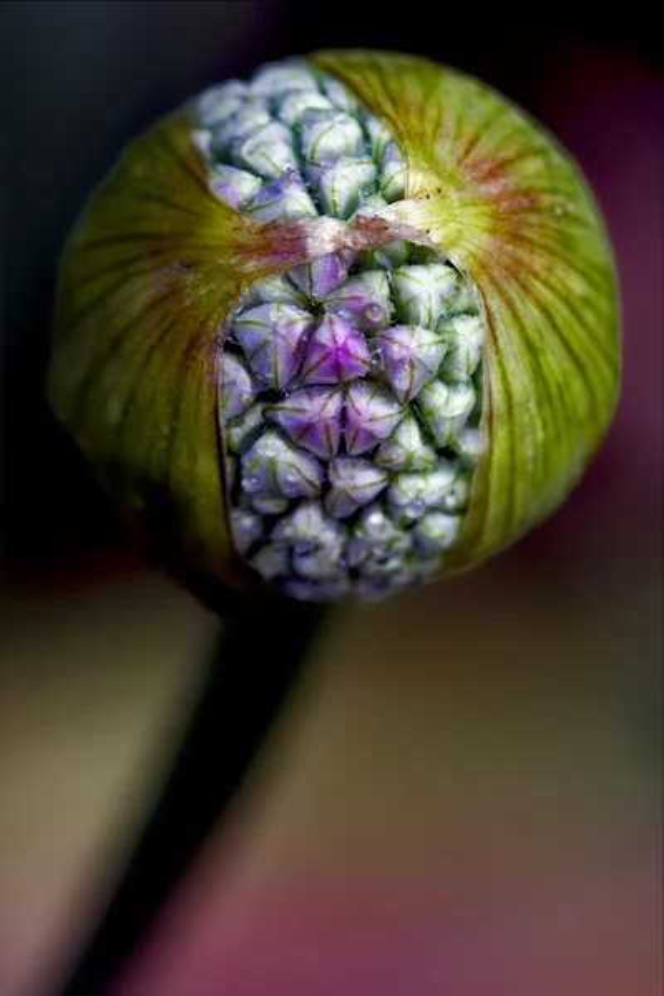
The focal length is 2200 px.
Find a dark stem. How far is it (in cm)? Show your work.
Position in the image: (201, 774)
Edge pixels: (85, 993), (294, 601)
Size in the image = sqrt((294 - 85)^2 + (993 - 601)^2) = 444 px
Physical size ≈ 2.9 cm
Depth = focal length * physical size / size in the image = 2200 * 2.9 / 444 = 14.4 cm
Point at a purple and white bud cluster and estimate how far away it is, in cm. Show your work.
Position in the image: (337, 356)
Edge pixels: (292, 62), (372, 595)
Size in the image = sqrt((372 - 292)^2 + (595 - 62)^2) = 539 px
Physical size ≈ 2.8 cm
Depth = focal length * physical size / size in the image = 2200 * 2.8 / 539 = 11.4 cm
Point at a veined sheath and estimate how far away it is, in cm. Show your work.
Position in the image: (304, 346)
Edge pixels: (75, 435), (598, 221)
Size in the image = sqrt((598 - 75)^2 + (435 - 221)^2) = 565 px
Physical size ≈ 3.0 cm
Depth = focal length * physical size / size in the image = 2200 * 3.0 / 565 = 11.7 cm
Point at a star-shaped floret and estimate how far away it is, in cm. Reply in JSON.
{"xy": [273, 341], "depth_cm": 11.1}
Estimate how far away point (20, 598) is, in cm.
16.7
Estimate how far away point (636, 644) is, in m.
0.168
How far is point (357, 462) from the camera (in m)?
0.116
